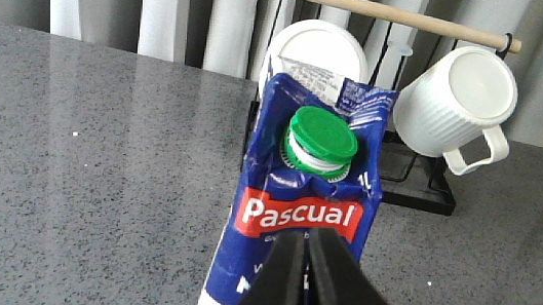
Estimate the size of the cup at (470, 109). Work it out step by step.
Actual span ~ 11.4 cm
Endpoints: (417, 152), (512, 77)
Apparent span = sqrt((512 - 417)**2 + (152 - 77)**2) = 121 px
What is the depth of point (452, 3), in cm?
66.0
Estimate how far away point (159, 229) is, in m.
0.40
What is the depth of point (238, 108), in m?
0.60
